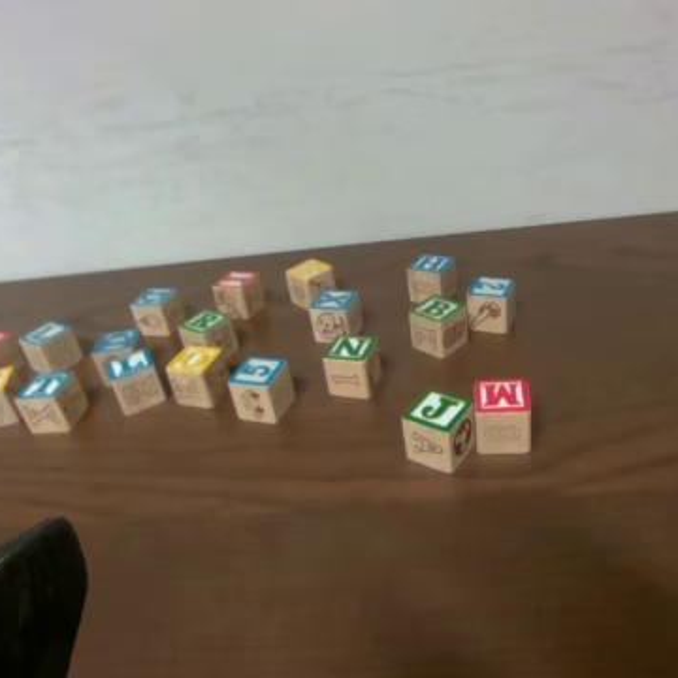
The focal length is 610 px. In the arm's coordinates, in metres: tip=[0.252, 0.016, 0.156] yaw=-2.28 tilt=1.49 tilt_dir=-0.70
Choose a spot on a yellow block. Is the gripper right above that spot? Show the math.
Yellow block: at (194, 360)
Spot straight below the gripper: below the image
Gap right in the image: about -0.139 m
Gap up in the image: about 0.285 m
Image right, in the arm's axes = (cos(yaw), sin(yaw)) = (cos(-2.28), sin(-2.28)) = (-0.651, -0.759)
Image up, in the arm's axes = (-sin(yaw), cos(yaw)) = (0.759, -0.651)
Move = gap right * image right + gap up * image up = -0.139 * (-0.651, -0.759) + 0.285 * (0.759, -0.651) = (0.307, -0.080) m
Goal = tip + move = (0.252, 0.016) + (0.307, -0.080) = (0.559, -0.064) m
Length of the move = sqrt(0.307^2 + (-0.080)^2) = 0.317 m
Lined up (within 0.02 m)? 0.317 >= 0.02, so no
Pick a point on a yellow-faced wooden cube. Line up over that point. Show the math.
Yellow-faced wooden cube: at (311, 275)
Spot straight below the gripper: below the image
Gap right in the image: about -0.069 m
Gap up in the image: about 0.397 m
Image right, in the arm's axes = (cos(yaw), sin(yaw)) = (cos(-2.28), sin(-2.28)) = (-0.651, -0.759)
Image up, in the arm's axes = (-sin(yaw), cos(yaw)) = (0.759, -0.651)
Move = gap right * image right + gap up * image up = -0.069 * (-0.651, -0.759) + 0.397 * (0.759, -0.651) = (0.346, -0.206) m
Goal = tip + move = (0.252, 0.016) + (0.346, -0.206) = (0.598, -0.190) m
Length of the move = sqrt(0.346^2 + (-0.206)^2) = 0.403 m
Lined up to begin with (within 0.02 m)? 0.403 >= 0.02, so no
